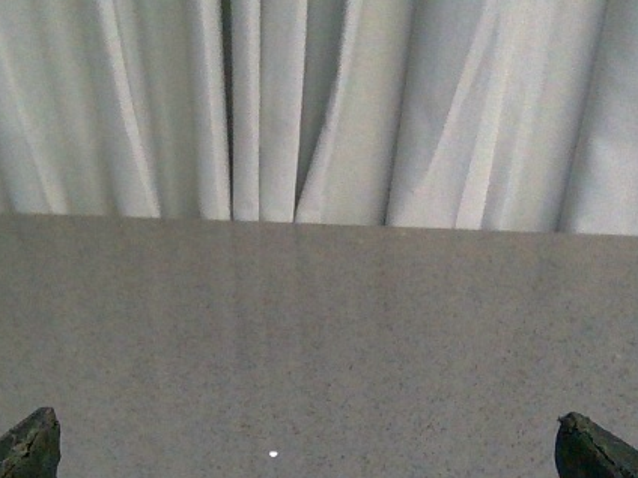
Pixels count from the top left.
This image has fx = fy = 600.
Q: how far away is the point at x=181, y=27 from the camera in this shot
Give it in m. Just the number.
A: 0.610
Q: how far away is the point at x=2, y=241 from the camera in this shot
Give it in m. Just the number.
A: 0.645
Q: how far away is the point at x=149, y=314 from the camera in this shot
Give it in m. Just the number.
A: 0.522
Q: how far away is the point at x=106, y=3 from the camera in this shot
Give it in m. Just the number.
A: 0.583
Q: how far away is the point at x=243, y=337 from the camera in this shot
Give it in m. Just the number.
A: 0.496
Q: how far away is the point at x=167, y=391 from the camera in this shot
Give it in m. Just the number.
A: 0.430
